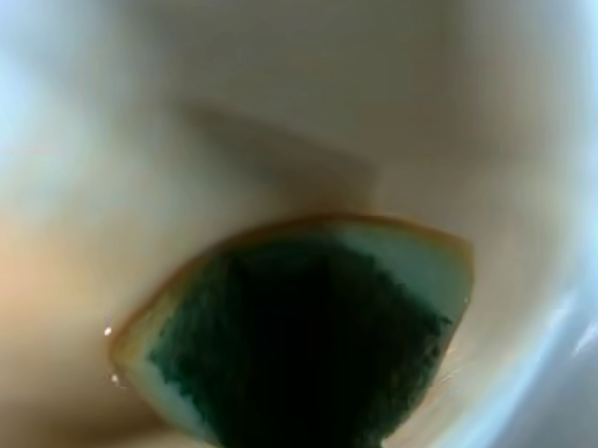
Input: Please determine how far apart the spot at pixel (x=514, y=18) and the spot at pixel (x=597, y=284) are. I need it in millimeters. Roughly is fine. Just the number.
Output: 76
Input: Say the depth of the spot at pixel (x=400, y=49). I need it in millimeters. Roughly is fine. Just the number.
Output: 81
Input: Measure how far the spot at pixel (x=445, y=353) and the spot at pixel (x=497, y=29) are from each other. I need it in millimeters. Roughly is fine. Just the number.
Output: 68
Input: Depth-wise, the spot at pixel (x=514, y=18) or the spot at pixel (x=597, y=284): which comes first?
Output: spot at pixel (x=514, y=18)
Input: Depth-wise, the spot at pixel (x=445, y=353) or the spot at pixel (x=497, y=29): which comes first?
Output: spot at pixel (x=497, y=29)
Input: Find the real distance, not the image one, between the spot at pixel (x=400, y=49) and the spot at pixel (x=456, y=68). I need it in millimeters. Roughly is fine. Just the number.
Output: 12
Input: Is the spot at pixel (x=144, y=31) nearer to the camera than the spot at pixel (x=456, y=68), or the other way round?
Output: spot at pixel (x=144, y=31)
